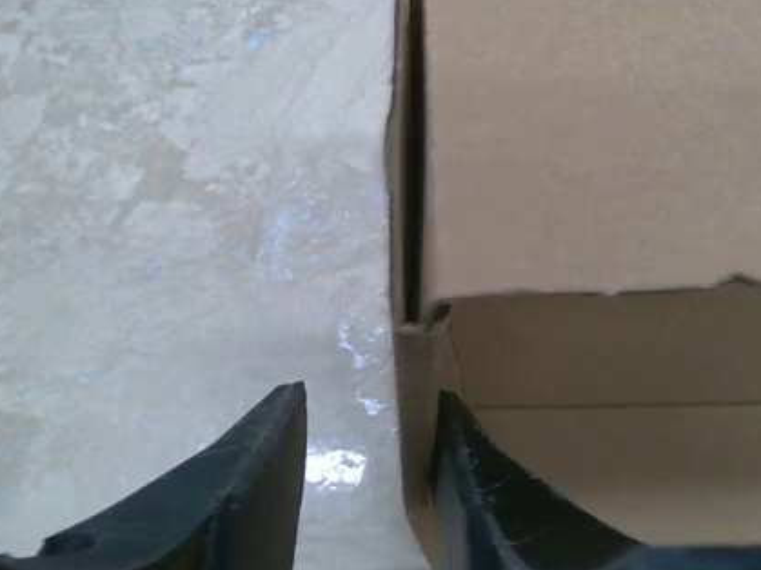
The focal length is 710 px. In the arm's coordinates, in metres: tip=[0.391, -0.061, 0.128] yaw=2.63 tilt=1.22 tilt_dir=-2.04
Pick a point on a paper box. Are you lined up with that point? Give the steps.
Paper box: pixel (681, 155)
Spot straight below the gripper: (407, 474)
Gap right in the image ≈ 0.049 m
Gap up in the image ≈ 0.018 m
Image right, in the arm's axes = (cos(yaw), sin(yaw)) = (cos(2.63), sin(2.63)) = (-0.872, 0.490)
Image up, in the arm's axes = (-sin(yaw), cos(yaw)) = (-0.490, -0.872)
Move = gap right × image right + gap up × image up = 0.049 × (-0.872, 0.490) + 0.018 × (-0.490, -0.872) = (-0.052, 0.008) m
New position = tip + move = (0.391, -0.061) + (-0.052, 0.008) = (0.339, -0.053) m
Length of the move = √((-0.052)² + 0.008²) = 0.053 m
Lined up (within 0.02 m)? 0.053 ≥ 0.02, so no
